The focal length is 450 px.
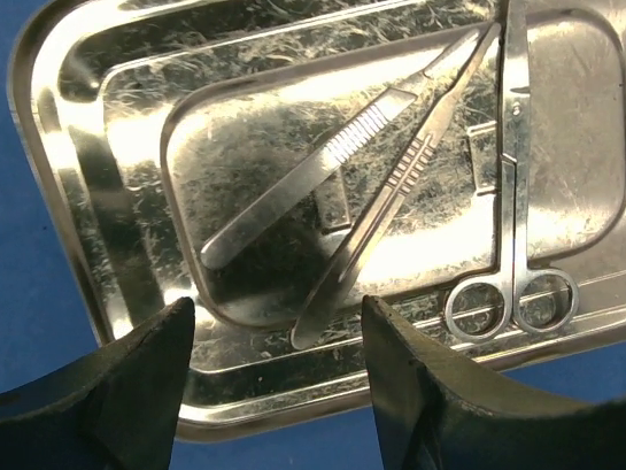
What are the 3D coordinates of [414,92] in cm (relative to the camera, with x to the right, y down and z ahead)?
(3.5, -5.0, 15.7)

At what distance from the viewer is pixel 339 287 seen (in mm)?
172

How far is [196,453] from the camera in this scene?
0.182 meters

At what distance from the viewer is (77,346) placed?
0.167 meters

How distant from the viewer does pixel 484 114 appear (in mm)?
161

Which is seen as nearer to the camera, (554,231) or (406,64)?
(406,64)

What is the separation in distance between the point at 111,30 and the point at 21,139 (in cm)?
4.6

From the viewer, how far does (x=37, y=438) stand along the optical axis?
0.187 ft

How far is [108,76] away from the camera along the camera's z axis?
0.476 feet

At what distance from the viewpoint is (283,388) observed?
0.587 ft

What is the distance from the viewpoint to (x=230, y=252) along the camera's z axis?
16.4 cm

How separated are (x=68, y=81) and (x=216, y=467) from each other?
157 millimetres

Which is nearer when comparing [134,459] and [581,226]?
[134,459]

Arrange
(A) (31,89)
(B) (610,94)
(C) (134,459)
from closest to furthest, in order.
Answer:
(C) (134,459) → (A) (31,89) → (B) (610,94)

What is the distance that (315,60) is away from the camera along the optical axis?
0.496 feet

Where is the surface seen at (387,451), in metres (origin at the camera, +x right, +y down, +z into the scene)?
(0.019, 0.054, 0.112)

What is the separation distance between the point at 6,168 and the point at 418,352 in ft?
0.481

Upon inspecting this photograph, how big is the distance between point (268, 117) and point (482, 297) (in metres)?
0.108

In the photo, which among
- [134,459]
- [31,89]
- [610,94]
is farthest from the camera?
[610,94]

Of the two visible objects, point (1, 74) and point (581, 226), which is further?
point (581, 226)

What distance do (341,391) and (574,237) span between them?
4.33 inches

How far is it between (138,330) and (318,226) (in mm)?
76

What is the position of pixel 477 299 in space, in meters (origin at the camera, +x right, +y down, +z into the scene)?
(0.065, 0.025, 0.178)
